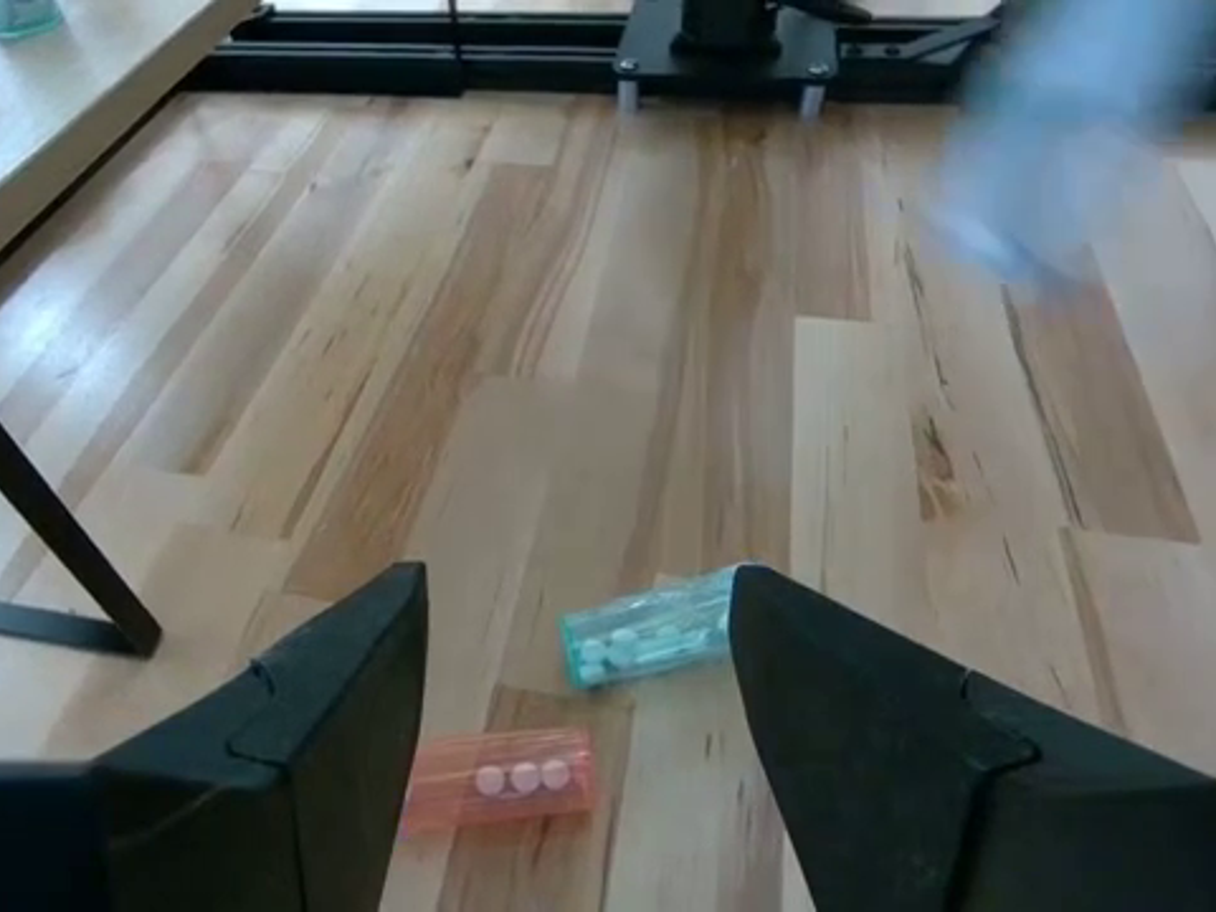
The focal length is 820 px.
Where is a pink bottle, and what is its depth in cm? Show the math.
Location: (495, 776)
Endpoints: (489, 735), (500, 818)
Apparent size = √((500 - 489)² + (818 - 735)²) = 84 px
Actual size ≈ 2.2 cm
Depth = focal length · actual size / apparent size = 820 · 2.2 / 84 = 21.5 cm
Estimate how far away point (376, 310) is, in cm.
37.9
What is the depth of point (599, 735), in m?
0.242
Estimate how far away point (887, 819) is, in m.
0.071
